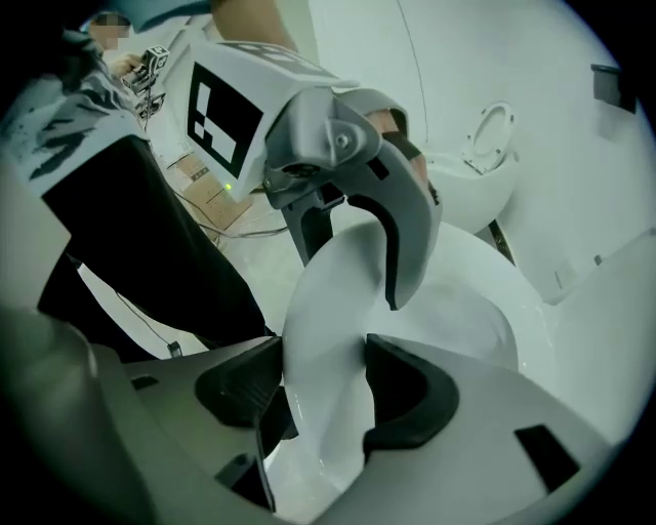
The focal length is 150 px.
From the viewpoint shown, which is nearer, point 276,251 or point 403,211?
point 403,211

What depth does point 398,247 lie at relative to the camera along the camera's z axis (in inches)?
3.88

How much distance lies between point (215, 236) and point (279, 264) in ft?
2.556

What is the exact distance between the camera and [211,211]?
1071 millimetres

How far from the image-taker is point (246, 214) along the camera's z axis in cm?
132.4

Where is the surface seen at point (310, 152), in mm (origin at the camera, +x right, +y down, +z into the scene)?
(-8, -53, 68)

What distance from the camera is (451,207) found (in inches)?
26.21

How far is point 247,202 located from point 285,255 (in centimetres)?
85.6

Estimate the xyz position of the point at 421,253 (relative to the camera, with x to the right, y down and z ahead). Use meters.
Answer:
(0.064, -0.004, 0.095)

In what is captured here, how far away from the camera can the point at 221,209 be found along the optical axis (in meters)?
1.144

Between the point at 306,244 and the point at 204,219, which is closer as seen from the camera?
the point at 306,244

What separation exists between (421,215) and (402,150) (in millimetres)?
40

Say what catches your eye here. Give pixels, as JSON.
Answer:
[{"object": "lid", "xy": [328, 339]}]

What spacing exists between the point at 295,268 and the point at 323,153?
31.77 inches

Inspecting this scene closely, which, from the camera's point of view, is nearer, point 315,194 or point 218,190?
point 315,194

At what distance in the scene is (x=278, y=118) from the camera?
0.060 metres

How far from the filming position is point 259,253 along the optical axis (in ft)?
3.193

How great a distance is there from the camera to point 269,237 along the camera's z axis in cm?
105.8
